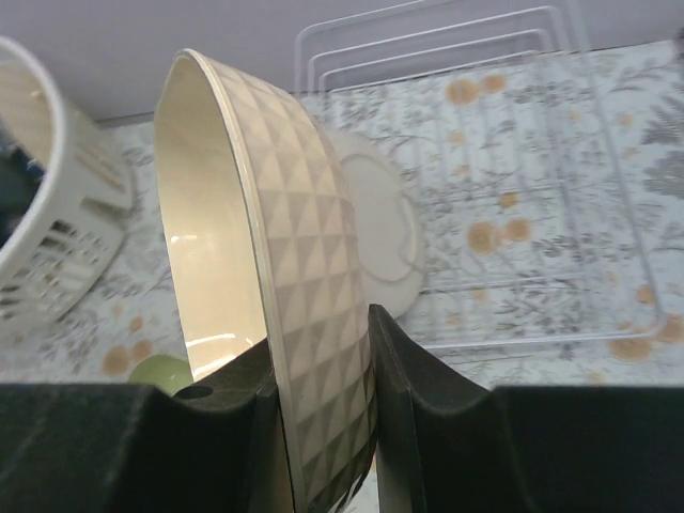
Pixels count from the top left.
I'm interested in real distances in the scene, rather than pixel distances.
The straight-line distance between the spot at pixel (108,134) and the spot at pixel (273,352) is 728 mm.
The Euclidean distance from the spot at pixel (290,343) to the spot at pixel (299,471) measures 25 mm.
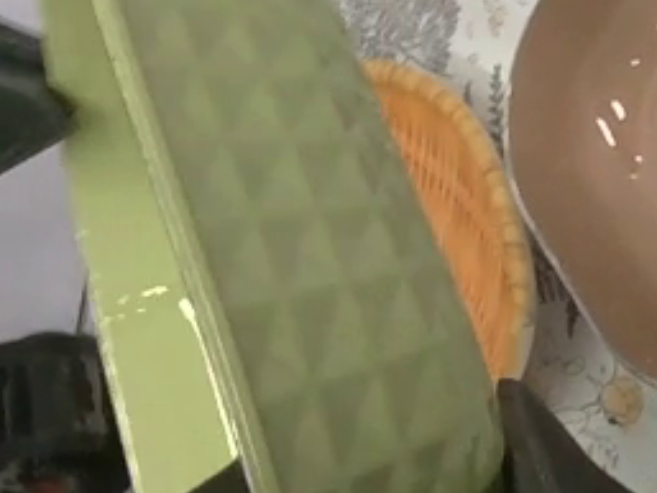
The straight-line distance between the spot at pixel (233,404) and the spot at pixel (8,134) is 147 mm.
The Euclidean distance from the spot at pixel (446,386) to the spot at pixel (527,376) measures 272 mm.
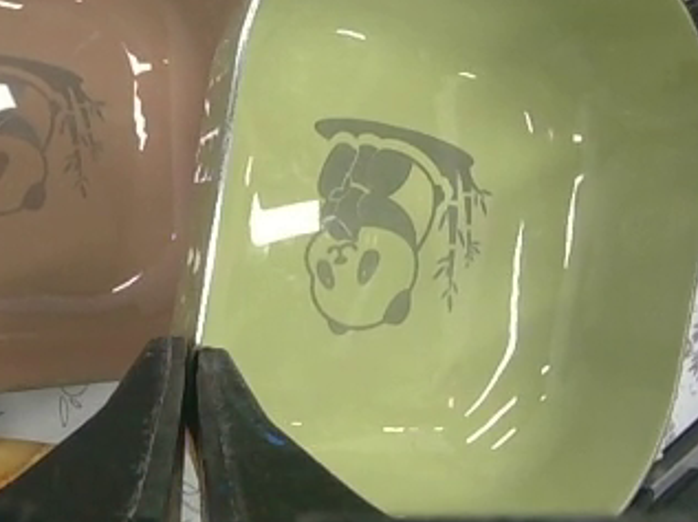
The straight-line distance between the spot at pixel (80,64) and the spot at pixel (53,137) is 25 mm.
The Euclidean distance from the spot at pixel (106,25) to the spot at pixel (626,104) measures 153 mm.
